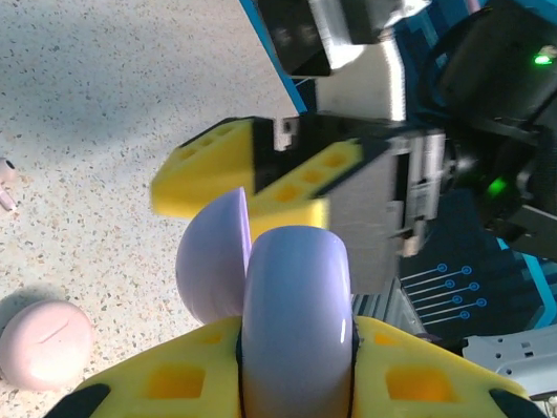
Let me know the depth of point (x=151, y=221). Roughly is fine. Tell me briefly.
Estimated at 35 centimeters.
What's the distance between point (x=151, y=260) and point (x=218, y=36)? Roughly is fine. Tell me briefly.
Just about 35 centimeters.
Where along the depth axis is point (x=93, y=164), counting from the camera? Roughly is fine. Tell me briefly.
About 32 centimeters.
How far away from the viewer does point (x=151, y=260) sit? Roughly is fine. Tell me briefly.
33 centimeters from the camera.
Who is nearer to the camera, point (x=184, y=153) or point (x=67, y=112)? Answer in a sentence.
Point (x=184, y=153) is in front.
